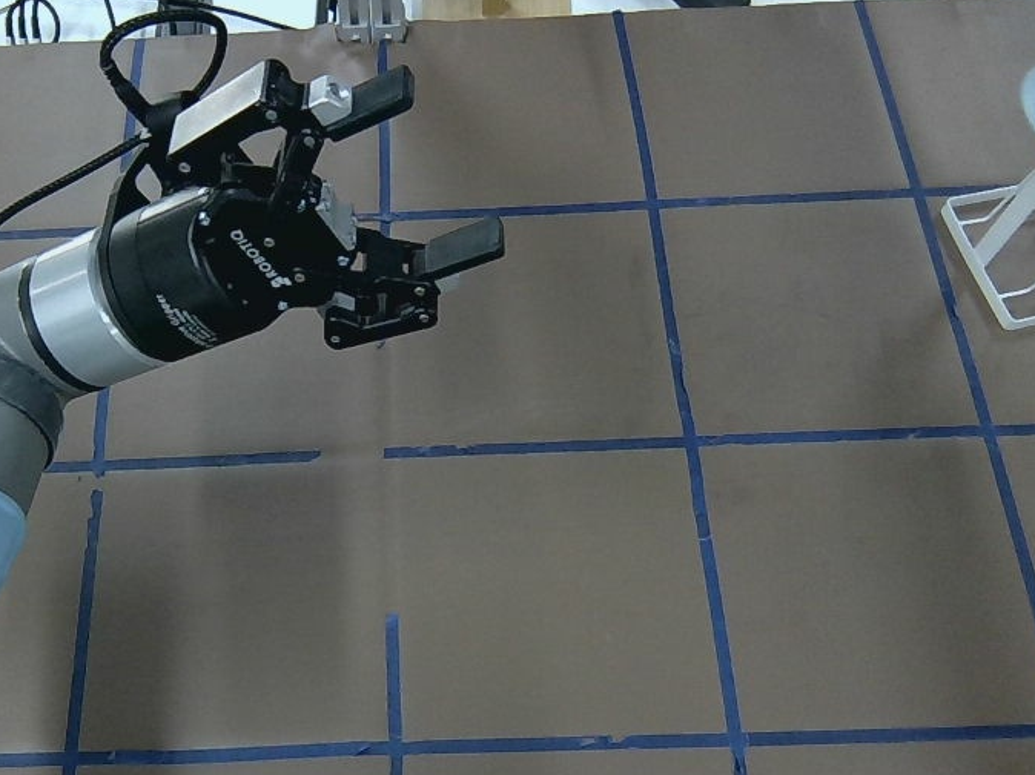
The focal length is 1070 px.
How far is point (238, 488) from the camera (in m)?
0.875
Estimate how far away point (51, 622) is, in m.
0.839
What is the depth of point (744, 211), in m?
0.962
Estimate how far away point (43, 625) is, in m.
0.839
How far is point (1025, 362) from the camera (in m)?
0.885
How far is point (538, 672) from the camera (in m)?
0.804
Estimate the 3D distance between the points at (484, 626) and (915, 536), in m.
0.342
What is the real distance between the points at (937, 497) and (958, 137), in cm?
37.1
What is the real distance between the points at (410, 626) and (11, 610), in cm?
31.4
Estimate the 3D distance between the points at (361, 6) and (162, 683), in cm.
65.9
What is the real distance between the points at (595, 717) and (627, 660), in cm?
5.1
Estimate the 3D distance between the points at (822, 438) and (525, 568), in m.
0.266
